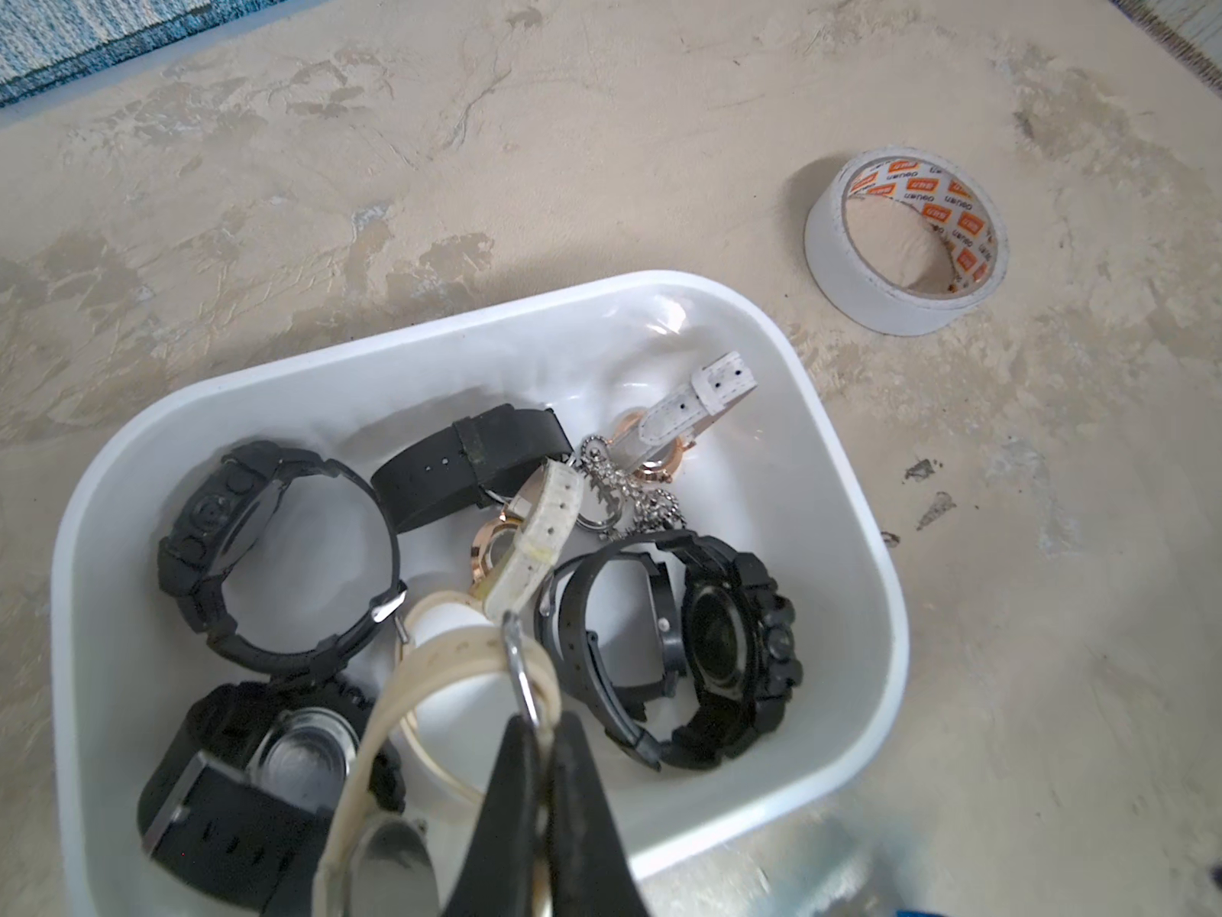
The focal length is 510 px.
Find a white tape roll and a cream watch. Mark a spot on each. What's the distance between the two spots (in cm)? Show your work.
White tape roll: at (835, 245), depth ≈ 24.7 cm
Cream watch: at (385, 715), depth ≈ 10.0 cm
Difference in the image plane ≈ 22.1 cm
Depth difference = 24.7 - 10.0 = 14.7 cm
Distance = sqrt(difference in the image plane^2 + depth difference^2) = sqrt(22.1^2 + 14.7^2) = 26.5 cm
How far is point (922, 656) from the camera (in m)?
0.22
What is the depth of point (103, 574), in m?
0.15
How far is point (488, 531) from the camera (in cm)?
20.5
